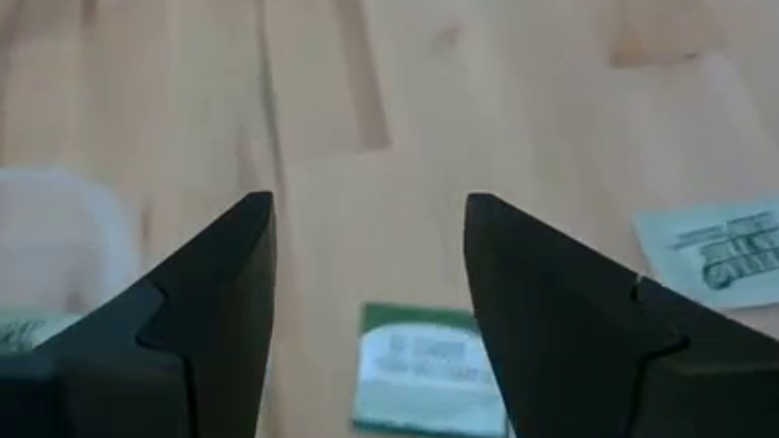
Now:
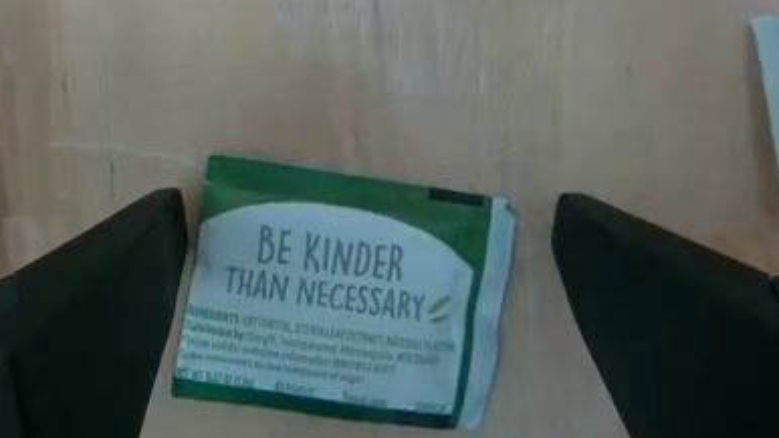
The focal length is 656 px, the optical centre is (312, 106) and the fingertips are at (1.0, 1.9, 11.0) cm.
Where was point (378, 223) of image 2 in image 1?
[450, 331]
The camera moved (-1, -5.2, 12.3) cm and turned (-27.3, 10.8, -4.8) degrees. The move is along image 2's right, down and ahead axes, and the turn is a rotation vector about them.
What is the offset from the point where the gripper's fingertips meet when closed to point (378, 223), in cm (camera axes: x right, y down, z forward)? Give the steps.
Match in image 1: (450, 331)
Lens distortion: small
Without the rotation = (450, 331) rotated by (27.3, -10.8, 4.8) degrees = (314, 13)
Disparity in y = 13 - 223 = -210 px
Pixels from centre = 13 - 106 = -93 px
Depth = (focal length * move down - pixels from centre * move ahead) / disparity = (656 * (-5.2) - (-93) * 12.3) / (-210) = (-3411.2 - (-1143.9)) / (-210) = -2267.3 / (-210) = 10.8 cm
Right of the camera = (x - centre x) * depth / focal length = (378 - 312) * 10.8 / 656 = 1.1 cm
Down from the camera = (y - centre y) * depth / focal length = (223 - 106) * 10.8 / 656 = 1.9 cm
Offset = (right, down, depth) - fingertips = (1.1, 1.9, 10.8) - (1.0, 1.9, 11.0) = (0.1, 0.0, -0.2) cm
Between the fingers? yes
